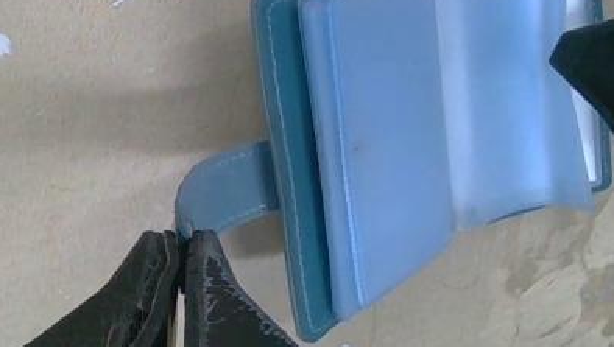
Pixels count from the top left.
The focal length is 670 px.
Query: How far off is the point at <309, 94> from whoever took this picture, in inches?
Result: 7.4 in
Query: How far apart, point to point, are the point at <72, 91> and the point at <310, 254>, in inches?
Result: 3.3 in
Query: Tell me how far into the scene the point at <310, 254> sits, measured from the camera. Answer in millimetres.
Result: 197 mm
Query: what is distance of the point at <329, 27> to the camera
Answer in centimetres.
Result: 18.6 cm
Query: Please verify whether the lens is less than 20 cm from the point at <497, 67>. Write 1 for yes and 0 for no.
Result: 0
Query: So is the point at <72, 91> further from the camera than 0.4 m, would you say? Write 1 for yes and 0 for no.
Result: 0
